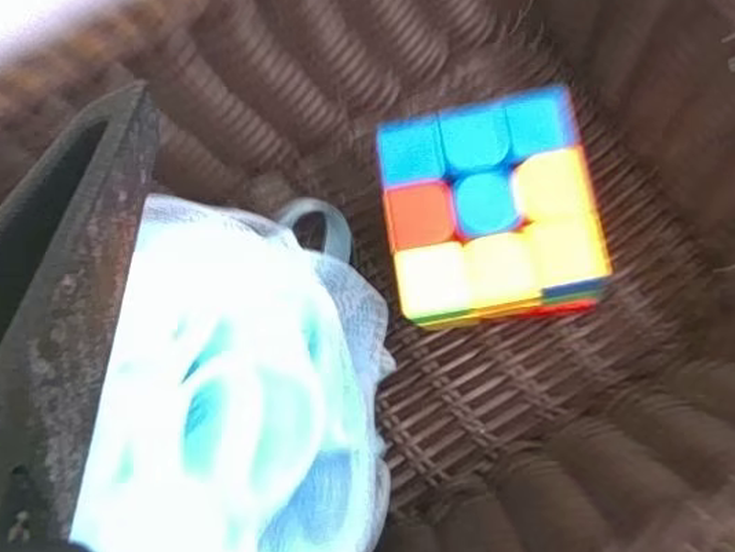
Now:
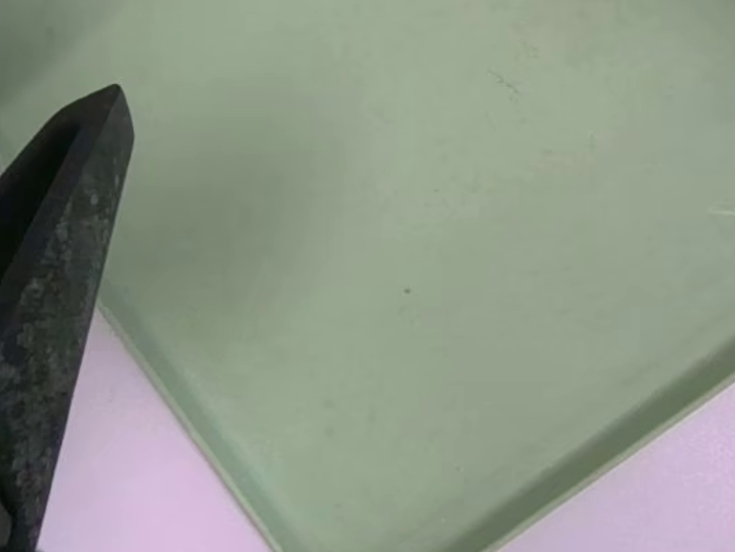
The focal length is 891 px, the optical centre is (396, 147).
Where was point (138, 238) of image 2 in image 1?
out of view
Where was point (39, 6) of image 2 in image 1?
out of view
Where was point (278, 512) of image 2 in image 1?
out of view
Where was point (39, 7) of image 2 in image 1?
out of view
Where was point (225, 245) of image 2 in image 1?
out of view
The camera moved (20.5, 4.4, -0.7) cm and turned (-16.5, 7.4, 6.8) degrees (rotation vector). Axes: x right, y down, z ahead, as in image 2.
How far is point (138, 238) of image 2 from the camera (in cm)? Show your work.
Same point in image 1: out of view, so can't triangulate
Depth ≈ 31.9 cm
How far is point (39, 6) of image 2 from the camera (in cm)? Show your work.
Same point in image 1: out of view, so can't triangulate
Depth ≈ 32.0 cm
